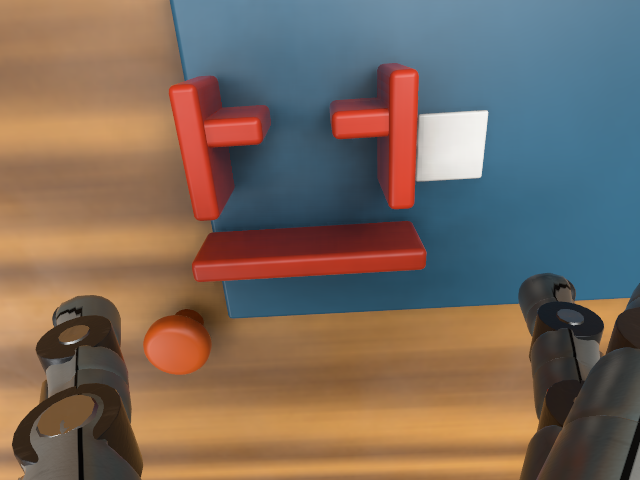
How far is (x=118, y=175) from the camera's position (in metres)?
0.167

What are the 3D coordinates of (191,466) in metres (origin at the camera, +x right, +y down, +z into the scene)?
(-0.073, 0.129, 0.241)

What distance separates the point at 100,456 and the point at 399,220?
0.122m

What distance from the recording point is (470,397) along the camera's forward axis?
0.219 metres

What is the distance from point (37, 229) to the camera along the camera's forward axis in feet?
0.582

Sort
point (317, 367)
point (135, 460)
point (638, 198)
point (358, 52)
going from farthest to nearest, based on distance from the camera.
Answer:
point (317, 367) > point (638, 198) > point (358, 52) > point (135, 460)

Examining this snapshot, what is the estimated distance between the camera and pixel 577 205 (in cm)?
16.1

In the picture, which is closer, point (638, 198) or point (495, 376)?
point (638, 198)

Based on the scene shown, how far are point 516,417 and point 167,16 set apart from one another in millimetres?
245

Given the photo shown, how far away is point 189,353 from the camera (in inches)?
7.01

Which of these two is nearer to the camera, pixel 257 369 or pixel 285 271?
pixel 285 271

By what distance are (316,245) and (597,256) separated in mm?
115

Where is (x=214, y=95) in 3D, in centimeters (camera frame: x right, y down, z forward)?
(-3.3, -4.5, 13.3)

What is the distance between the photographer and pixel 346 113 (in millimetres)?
119

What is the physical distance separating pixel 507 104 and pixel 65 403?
150mm

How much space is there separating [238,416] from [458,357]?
0.118 meters

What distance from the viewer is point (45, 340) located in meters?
0.100

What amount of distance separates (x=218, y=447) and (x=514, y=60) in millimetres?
231

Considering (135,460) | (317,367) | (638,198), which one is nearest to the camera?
(135,460)

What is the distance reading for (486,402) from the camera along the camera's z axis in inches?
8.70

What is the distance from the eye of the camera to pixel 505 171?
15.5 centimetres

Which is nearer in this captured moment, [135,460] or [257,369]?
[135,460]

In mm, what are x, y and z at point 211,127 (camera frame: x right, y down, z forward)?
(-31, -32, 120)
